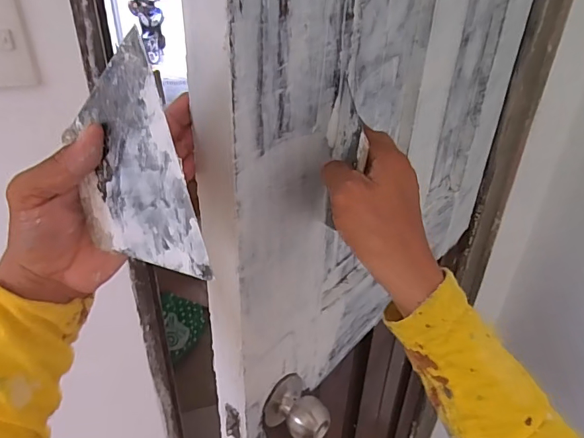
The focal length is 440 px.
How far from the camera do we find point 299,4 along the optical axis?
311mm

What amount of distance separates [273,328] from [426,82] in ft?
1.109

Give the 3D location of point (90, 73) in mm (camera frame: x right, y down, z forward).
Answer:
(-300, -216, 657)

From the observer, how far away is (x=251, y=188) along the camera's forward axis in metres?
0.345

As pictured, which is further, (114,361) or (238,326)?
(114,361)

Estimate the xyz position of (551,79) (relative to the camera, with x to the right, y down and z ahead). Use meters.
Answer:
(0.545, -0.292, 0.914)

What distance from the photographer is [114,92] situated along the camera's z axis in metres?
0.262

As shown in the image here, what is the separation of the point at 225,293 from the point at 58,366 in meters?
0.145

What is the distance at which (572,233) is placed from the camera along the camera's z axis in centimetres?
95.3

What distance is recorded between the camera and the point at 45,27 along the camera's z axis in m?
0.619

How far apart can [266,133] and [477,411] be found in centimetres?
24.0

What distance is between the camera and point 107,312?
1.479 m

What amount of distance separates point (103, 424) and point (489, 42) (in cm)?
160.4

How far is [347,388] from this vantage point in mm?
826

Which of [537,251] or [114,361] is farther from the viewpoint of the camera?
[114,361]

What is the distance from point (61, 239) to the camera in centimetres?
29.2

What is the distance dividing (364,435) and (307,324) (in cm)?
91.5

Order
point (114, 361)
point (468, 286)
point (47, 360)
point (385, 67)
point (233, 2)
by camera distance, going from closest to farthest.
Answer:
point (233, 2) → point (47, 360) → point (385, 67) → point (468, 286) → point (114, 361)

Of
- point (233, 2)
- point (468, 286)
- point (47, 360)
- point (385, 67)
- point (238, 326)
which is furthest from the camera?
point (468, 286)

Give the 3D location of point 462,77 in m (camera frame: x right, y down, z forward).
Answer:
(0.255, -0.211, 0.653)

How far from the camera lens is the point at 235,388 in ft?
1.562

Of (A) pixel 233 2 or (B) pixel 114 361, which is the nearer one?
(A) pixel 233 2

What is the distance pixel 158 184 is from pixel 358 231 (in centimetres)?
13.4
